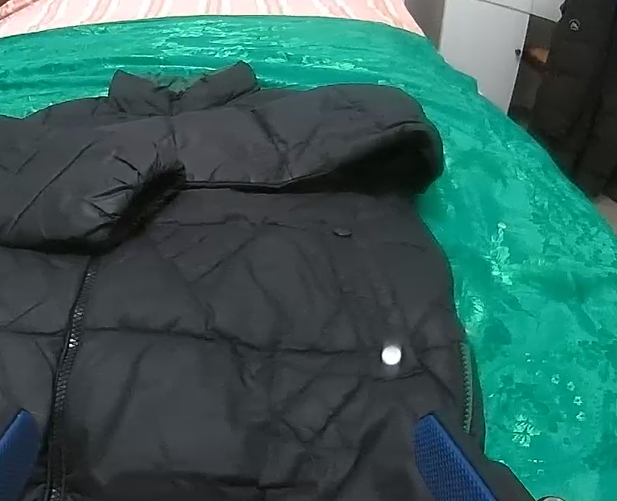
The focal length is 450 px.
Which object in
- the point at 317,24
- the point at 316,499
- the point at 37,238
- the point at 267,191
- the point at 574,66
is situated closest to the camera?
the point at 316,499

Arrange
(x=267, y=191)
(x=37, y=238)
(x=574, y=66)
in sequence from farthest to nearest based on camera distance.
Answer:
(x=574, y=66), (x=267, y=191), (x=37, y=238)

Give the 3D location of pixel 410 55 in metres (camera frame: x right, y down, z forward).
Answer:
(0.242, -0.434, 0.912)

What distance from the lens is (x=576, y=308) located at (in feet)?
1.219

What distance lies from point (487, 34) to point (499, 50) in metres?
0.098

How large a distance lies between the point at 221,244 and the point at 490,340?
0.748 feet

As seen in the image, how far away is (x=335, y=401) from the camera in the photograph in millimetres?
246

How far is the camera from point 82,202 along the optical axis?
0.302 meters

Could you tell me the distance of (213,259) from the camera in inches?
11.98

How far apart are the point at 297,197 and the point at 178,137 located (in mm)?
166

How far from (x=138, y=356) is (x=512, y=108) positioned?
2.091m

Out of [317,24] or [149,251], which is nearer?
[149,251]

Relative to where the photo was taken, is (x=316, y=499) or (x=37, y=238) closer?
(x=316, y=499)

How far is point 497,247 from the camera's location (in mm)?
428

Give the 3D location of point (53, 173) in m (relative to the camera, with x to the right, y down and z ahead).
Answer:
(-0.224, -0.073, 0.346)

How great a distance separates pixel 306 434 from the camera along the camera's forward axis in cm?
23.2

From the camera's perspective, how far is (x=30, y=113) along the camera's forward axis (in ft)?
1.930

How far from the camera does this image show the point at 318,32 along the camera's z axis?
3.324ft

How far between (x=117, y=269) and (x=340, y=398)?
0.172 m

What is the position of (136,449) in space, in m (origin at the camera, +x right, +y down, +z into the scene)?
(-0.089, 0.107, 0.207)

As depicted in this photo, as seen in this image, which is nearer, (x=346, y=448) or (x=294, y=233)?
(x=346, y=448)

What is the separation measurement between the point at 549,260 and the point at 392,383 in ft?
0.887

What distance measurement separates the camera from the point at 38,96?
63.4 cm
